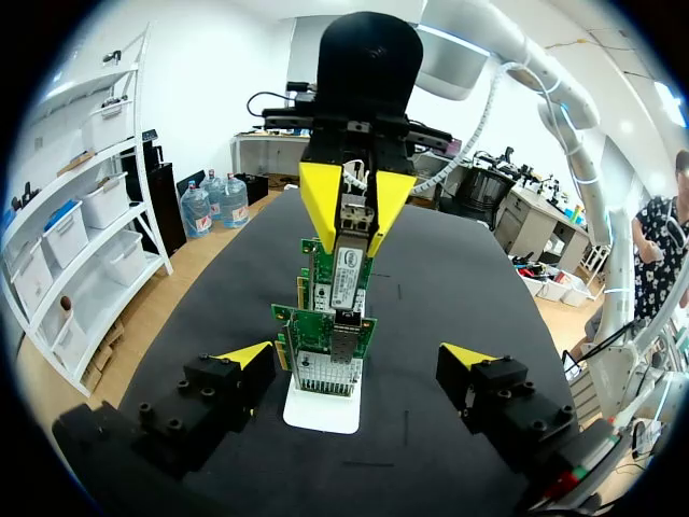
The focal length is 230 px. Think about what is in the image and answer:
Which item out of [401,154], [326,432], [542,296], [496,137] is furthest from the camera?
[496,137]

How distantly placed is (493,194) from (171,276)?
2.666 meters

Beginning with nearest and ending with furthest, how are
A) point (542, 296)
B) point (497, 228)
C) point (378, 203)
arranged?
point (378, 203)
point (542, 296)
point (497, 228)

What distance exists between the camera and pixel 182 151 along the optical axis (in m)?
1.473

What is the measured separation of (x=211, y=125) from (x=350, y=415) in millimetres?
2685

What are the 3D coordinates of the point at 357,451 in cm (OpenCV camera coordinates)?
(0.3, 19.4, 17.4)

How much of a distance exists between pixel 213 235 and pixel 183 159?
86.0cm

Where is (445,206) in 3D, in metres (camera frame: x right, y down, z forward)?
(0.752, -0.477, 1.749)

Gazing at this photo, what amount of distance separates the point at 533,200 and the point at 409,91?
2.225 m

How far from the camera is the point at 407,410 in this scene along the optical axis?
0.217m

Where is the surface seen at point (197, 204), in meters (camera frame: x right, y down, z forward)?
(-1.295, -0.486, 1.490)

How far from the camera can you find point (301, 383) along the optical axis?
0.589 feet

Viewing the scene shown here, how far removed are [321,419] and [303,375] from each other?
7.7 centimetres

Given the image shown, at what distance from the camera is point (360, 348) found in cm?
15.0

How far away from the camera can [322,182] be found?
4.96 inches

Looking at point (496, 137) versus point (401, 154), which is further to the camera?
point (496, 137)

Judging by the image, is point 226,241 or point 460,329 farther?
point 226,241

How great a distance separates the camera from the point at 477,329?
327 mm

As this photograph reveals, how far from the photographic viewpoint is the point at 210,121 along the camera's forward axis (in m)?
1.662

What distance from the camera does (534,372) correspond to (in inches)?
10.02

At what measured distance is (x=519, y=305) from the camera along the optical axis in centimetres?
38.4

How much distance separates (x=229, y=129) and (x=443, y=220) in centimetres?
263.6
